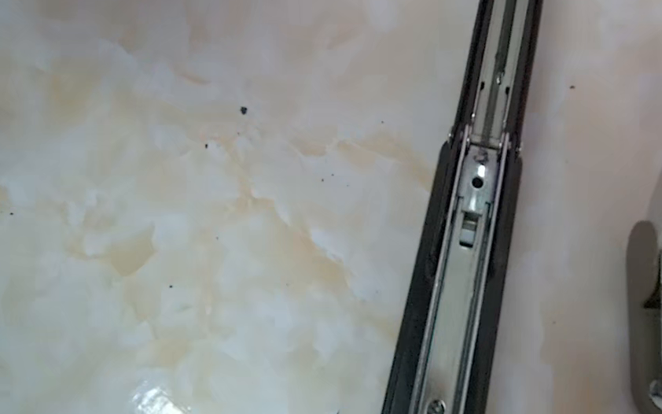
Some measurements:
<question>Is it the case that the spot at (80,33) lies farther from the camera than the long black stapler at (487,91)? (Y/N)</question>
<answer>Y</answer>
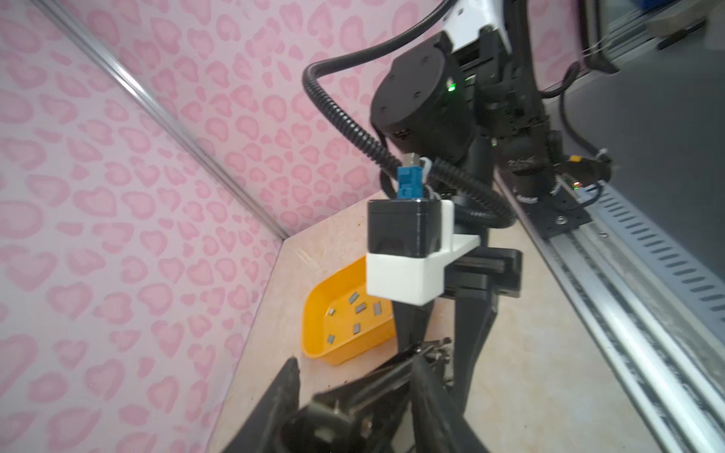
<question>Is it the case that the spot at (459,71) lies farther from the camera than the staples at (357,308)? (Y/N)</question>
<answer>N</answer>
